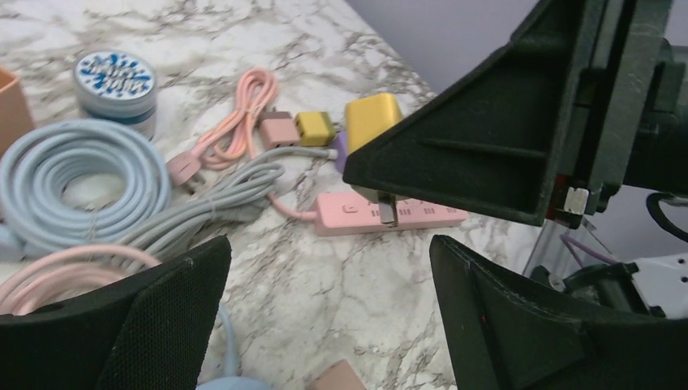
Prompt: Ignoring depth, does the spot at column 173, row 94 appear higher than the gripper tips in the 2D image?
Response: yes

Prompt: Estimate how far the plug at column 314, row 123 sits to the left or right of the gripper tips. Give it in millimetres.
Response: left by 33 mm

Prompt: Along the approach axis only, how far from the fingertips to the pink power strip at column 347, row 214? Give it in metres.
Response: around 0.161 m

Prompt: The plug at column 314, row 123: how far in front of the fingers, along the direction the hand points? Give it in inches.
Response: around 11.2 in

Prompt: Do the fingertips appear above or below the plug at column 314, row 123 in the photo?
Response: below

